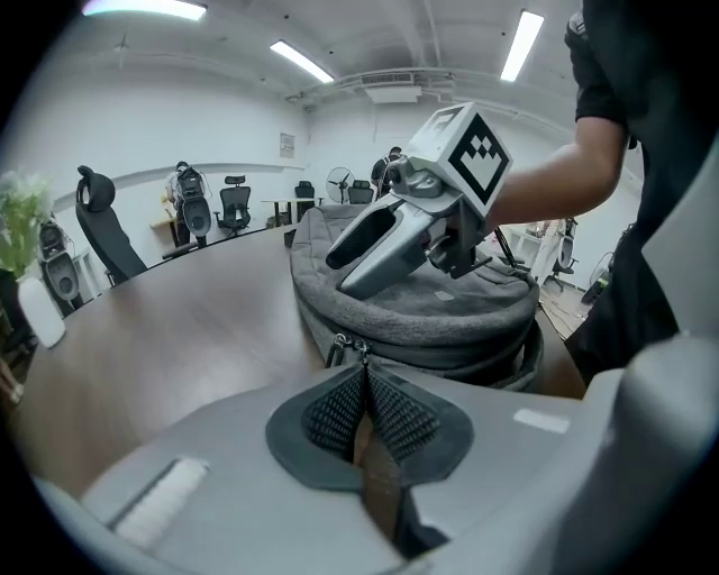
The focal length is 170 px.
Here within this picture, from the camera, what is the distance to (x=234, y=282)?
0.794ft

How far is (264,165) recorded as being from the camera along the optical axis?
258.7 cm

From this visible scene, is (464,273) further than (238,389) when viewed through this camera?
Yes

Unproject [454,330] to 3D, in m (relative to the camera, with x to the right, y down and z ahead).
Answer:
(0.065, 0.033, 0.108)

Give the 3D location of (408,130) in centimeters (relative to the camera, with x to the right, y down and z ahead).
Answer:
(87.1, -285.4, 247.4)

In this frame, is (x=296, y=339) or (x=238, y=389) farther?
(x=296, y=339)

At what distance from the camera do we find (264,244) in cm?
41.6

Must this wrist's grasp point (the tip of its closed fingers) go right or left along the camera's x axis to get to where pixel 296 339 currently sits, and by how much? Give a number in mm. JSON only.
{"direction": "left", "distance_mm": 74}

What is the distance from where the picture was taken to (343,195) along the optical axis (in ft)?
10.840

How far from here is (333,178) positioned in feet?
10.514

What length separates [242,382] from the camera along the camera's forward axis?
11.2cm

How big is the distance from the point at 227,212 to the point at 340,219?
9.117ft

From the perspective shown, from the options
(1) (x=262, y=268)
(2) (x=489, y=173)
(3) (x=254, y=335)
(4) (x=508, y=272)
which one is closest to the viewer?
(2) (x=489, y=173)

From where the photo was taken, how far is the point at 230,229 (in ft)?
8.189

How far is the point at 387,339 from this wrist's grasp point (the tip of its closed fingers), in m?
0.020

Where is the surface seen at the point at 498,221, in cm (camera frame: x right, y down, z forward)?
(15.2, -6.9, 15.4)

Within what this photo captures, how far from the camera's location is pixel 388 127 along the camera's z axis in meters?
2.567

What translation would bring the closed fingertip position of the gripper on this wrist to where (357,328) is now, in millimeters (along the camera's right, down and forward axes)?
(-11, -20, 12)

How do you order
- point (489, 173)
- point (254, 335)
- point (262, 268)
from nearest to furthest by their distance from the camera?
point (489, 173)
point (254, 335)
point (262, 268)

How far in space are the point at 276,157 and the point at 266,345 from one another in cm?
397.9

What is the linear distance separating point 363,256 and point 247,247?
0.391m

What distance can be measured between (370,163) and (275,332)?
3.772m

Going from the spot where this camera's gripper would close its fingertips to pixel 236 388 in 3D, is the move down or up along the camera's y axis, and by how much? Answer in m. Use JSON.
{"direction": "down", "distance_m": 0.031}

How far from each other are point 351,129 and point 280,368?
4.224 meters

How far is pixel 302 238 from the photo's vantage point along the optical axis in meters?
0.284

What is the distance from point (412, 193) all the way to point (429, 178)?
2.1 cm
